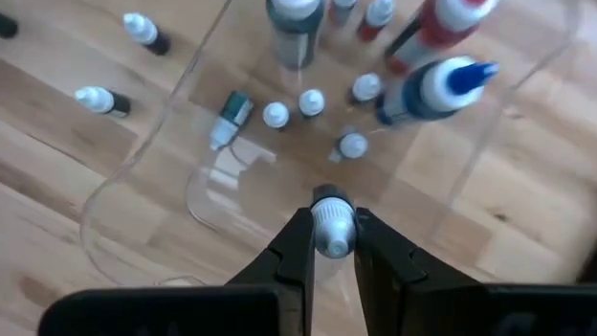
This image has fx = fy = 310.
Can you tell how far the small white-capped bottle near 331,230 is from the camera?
3.7 inches
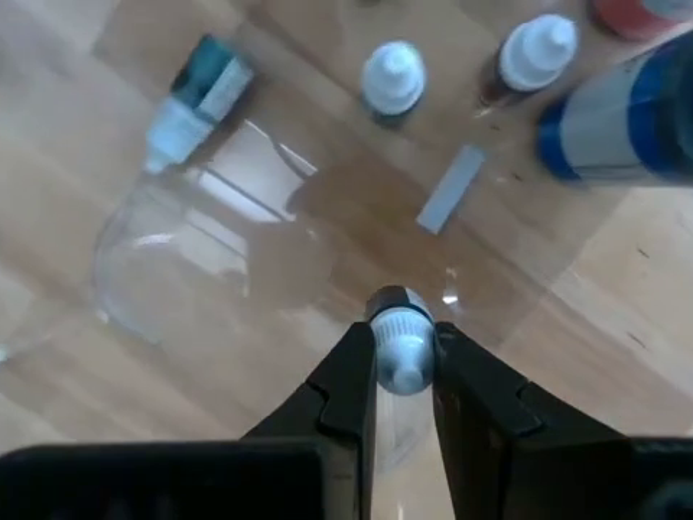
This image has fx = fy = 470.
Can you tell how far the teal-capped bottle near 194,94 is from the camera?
6.0 inches
